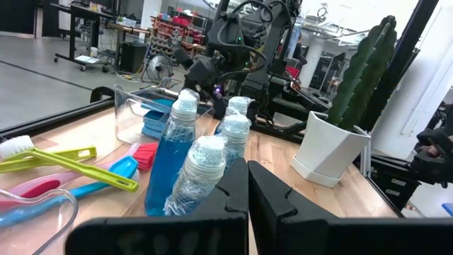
* **the bottle at 177,140 left or right of hand:** left
* **fingertip plane to the bottle at 177,140:** 0.168 m
